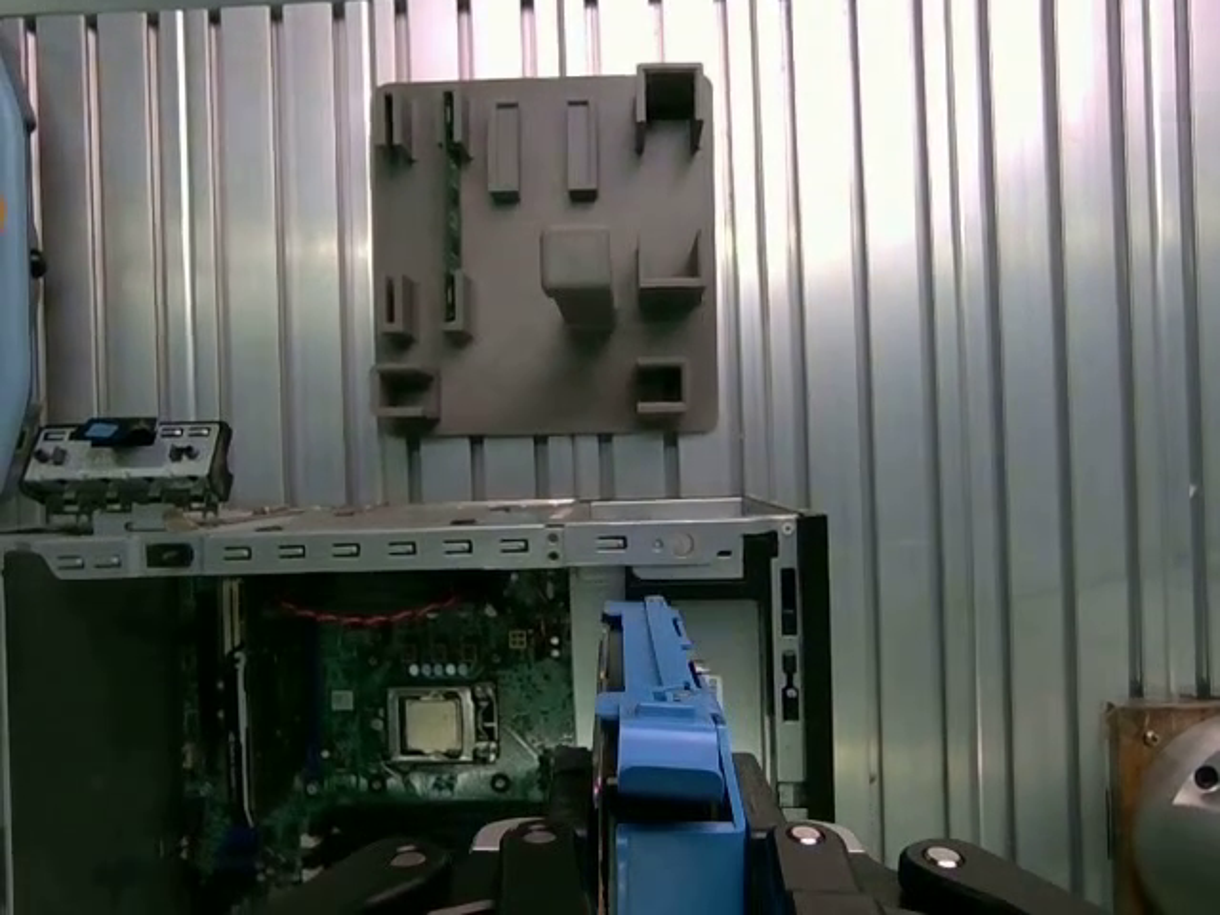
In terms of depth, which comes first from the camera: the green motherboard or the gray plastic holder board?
The gray plastic holder board

